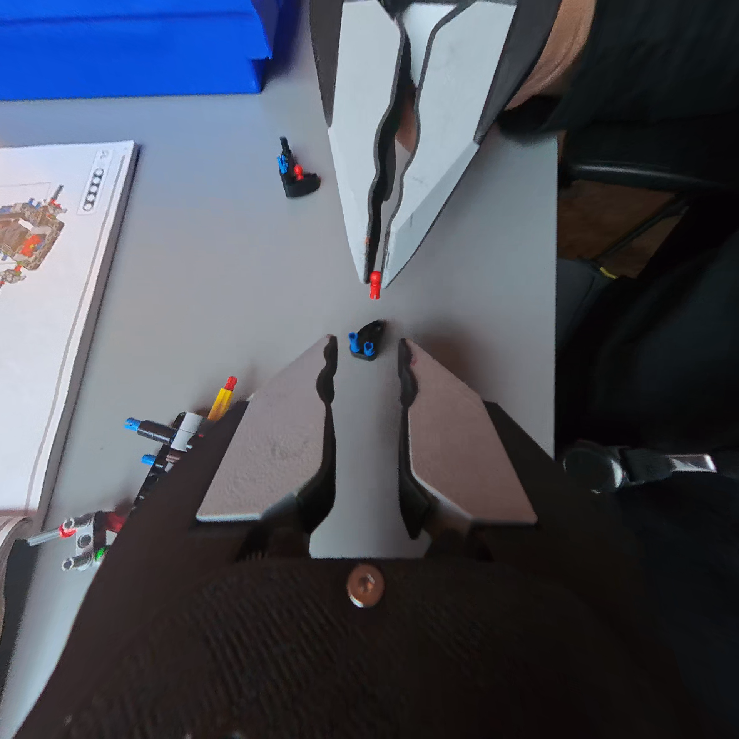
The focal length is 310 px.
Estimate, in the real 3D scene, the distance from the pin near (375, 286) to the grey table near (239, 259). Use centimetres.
11.2

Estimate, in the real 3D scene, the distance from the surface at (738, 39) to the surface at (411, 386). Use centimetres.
29.7

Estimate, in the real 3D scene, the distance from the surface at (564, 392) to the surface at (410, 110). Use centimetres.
20.0

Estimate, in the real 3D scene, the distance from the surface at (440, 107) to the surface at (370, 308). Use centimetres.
10.0

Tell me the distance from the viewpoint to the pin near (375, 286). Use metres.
0.146

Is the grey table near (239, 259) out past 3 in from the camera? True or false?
True.

